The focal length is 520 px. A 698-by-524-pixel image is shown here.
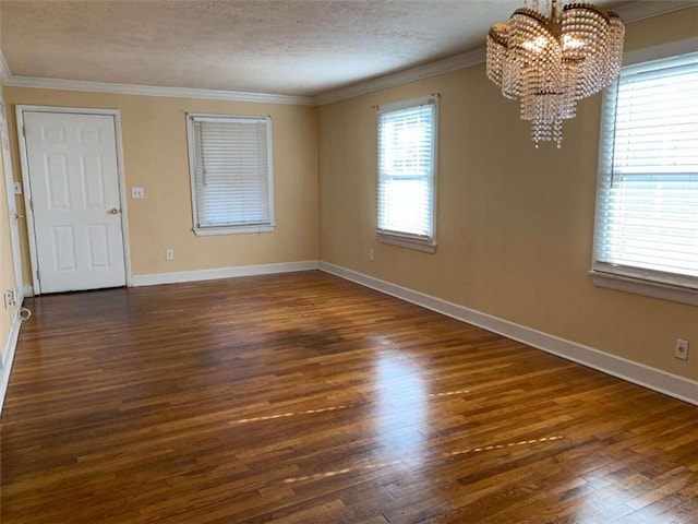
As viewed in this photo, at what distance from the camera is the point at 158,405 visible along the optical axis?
3.02 m

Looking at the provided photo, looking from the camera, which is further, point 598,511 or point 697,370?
point 697,370

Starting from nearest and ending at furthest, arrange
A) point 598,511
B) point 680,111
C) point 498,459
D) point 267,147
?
point 598,511, point 498,459, point 680,111, point 267,147

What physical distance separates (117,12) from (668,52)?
328 cm

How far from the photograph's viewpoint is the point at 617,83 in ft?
10.7

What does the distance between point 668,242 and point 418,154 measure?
2.60m

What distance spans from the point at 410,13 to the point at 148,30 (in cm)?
180

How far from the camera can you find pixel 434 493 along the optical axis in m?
2.16

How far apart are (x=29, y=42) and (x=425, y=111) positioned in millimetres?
3322

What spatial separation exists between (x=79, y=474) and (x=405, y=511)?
1.45m

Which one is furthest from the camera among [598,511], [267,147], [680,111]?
[267,147]

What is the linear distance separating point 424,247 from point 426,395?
90.7 inches

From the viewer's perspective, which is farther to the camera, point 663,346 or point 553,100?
point 663,346

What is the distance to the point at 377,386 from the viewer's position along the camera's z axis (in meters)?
3.26

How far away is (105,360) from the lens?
12.3 ft

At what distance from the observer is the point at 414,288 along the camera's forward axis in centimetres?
543

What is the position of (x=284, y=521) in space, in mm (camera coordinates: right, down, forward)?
(-248, 989, 1987)

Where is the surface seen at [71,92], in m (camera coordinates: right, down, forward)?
(-3.02, -1.84, 5.66)

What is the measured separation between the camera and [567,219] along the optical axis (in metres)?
3.68

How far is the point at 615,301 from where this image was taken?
3422mm

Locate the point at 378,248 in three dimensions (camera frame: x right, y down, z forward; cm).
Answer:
(35, -16, 600)

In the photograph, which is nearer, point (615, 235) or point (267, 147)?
point (615, 235)

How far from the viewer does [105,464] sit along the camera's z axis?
7.86 feet
